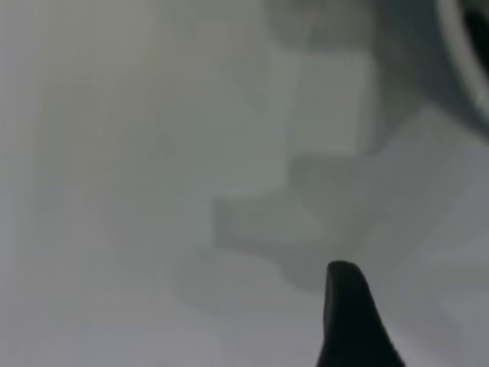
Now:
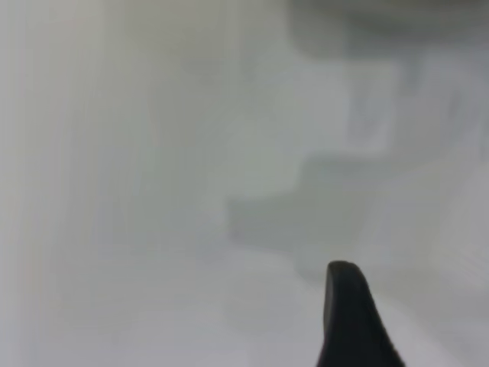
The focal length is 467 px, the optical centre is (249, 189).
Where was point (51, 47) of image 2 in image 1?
out of view
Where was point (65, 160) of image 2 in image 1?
out of view
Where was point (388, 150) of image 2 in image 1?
out of view
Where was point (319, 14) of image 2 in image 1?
out of view
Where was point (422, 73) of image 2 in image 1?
out of view
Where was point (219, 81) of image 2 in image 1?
out of view
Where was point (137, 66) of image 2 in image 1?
out of view
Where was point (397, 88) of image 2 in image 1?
out of view
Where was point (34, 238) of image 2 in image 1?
out of view
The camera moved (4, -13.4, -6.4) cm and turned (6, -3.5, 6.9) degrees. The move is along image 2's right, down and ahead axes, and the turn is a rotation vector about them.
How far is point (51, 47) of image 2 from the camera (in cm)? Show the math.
In image 1: out of view, so can't triangulate
Depth by eye ≈ 20.8 cm
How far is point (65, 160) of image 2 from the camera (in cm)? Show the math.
In image 1: out of view, so can't triangulate
Depth by eye ≈ 22.5 cm
